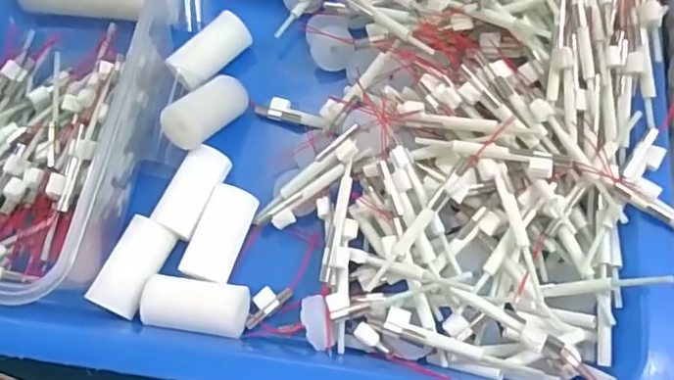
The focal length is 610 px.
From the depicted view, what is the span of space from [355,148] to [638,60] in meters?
0.120

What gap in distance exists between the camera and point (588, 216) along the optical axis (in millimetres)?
244

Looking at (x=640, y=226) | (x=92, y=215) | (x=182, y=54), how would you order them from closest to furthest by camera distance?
(x=640, y=226) → (x=92, y=215) → (x=182, y=54)

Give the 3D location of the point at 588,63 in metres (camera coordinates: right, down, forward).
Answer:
(0.101, -0.051, 0.247)

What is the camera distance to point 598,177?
9.32 inches

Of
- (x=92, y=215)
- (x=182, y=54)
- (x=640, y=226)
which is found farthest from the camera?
(x=182, y=54)

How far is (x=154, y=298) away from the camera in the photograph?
9.77 inches

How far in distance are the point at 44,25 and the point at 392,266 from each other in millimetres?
230

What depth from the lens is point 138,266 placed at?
0.843 ft

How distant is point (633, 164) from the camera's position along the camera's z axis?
241 millimetres

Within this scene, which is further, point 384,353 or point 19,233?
point 19,233

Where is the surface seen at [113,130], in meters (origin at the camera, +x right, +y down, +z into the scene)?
(-0.099, -0.026, 0.273)

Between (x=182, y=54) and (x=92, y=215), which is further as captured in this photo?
(x=182, y=54)

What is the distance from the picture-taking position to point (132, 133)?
0.275 metres

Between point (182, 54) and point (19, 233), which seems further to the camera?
point (182, 54)

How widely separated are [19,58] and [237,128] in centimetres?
11.6

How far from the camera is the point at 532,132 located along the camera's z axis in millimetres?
246

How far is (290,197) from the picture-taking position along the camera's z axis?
0.873 feet

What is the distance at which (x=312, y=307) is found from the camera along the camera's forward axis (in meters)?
0.239

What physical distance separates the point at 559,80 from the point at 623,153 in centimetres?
3.8

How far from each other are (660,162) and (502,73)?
2.78 inches

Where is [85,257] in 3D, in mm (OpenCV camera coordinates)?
(-105, 28, 256)
